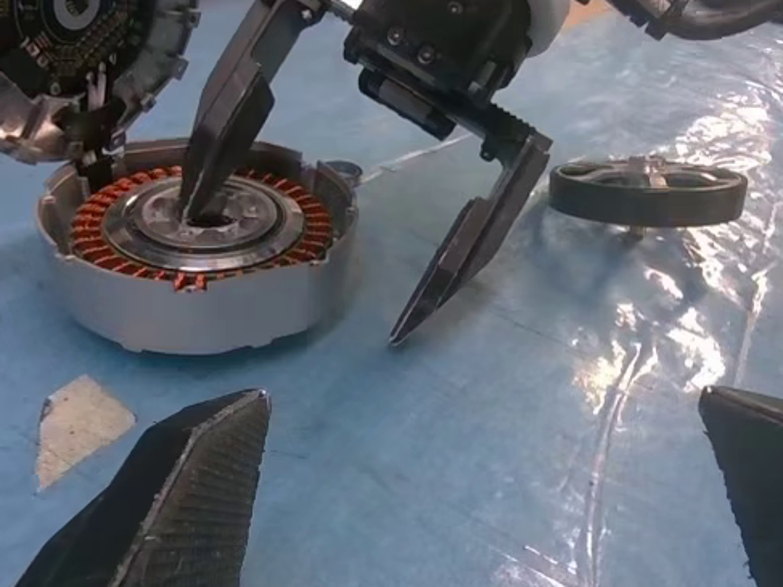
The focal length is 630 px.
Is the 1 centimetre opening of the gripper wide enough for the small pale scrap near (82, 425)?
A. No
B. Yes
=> A.
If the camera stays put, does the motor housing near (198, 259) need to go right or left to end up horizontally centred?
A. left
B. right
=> B.
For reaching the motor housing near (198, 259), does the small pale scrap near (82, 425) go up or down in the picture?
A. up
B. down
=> A.
